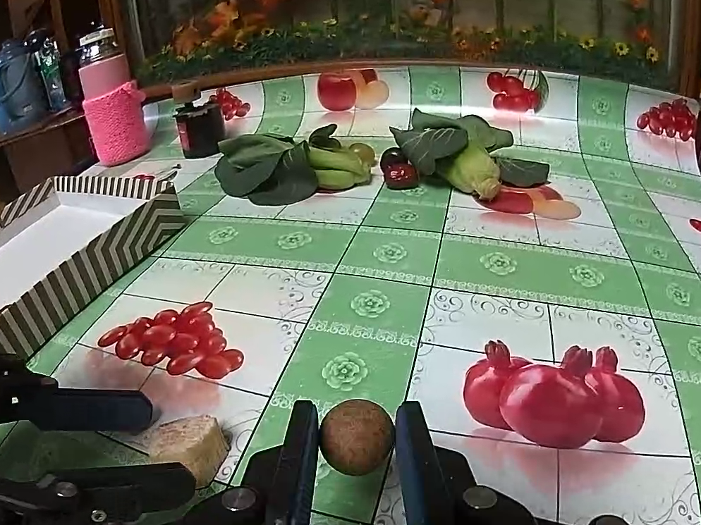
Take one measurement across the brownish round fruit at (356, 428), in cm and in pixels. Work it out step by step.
Actual size ≈ 2.1 cm
Endpoints: (356, 399), (356, 475)
Size in pixels = 475 − 399 = 76 px
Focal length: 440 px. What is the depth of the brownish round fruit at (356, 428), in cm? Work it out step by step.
Distance = focal length × actual size / size in pixels = 440 × 2.1 / 76 = 12.2 cm
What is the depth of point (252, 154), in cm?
35.0
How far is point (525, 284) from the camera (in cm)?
23.7
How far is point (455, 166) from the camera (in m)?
0.319
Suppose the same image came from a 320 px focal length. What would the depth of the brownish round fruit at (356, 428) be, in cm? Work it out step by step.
Distance = focal length × actual size / size in pixels = 320 × 2.1 / 76 = 8.8 cm
